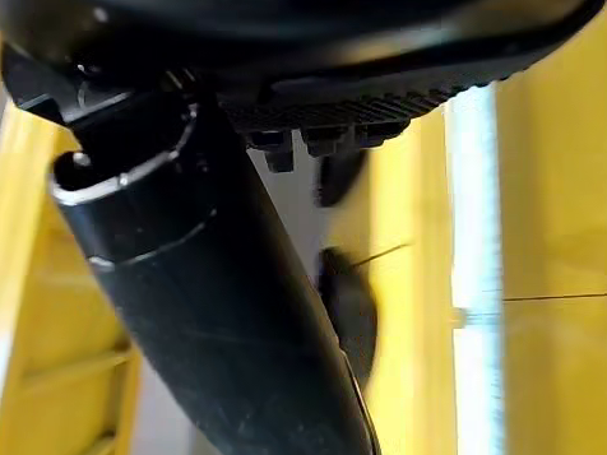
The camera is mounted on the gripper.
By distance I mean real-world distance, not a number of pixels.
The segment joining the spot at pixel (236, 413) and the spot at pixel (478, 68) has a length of 77 mm.
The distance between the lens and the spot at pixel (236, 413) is 77 mm.
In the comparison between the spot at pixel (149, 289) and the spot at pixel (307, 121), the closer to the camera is the spot at pixel (149, 289).
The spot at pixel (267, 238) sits 69 mm from the camera.
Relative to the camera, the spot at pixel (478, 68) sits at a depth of 63 mm.
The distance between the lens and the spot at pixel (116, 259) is 60 mm.
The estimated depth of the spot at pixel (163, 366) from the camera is 70 mm.
